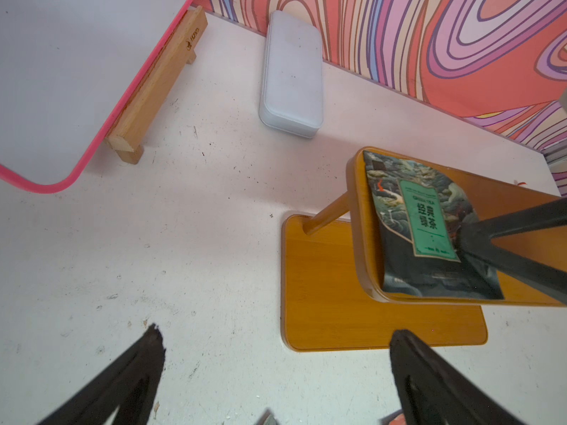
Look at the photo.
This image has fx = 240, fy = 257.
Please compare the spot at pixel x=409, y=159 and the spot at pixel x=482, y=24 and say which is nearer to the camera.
the spot at pixel x=409, y=159

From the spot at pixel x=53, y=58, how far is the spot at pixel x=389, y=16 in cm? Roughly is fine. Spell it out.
forty-six centimetres

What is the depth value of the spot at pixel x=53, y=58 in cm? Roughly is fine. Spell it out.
fifteen centimetres

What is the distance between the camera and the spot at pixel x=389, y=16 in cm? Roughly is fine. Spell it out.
thirty-nine centimetres

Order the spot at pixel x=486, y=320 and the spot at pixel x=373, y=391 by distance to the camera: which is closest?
the spot at pixel x=373, y=391

